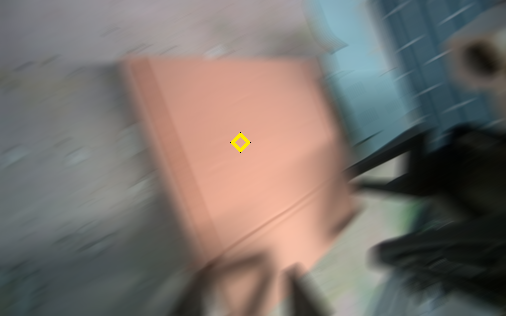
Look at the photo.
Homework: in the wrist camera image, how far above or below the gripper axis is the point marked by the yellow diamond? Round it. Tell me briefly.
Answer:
Estimate: 5 centimeters up.
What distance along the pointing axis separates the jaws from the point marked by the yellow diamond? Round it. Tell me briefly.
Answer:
4 centimeters along the approach axis.
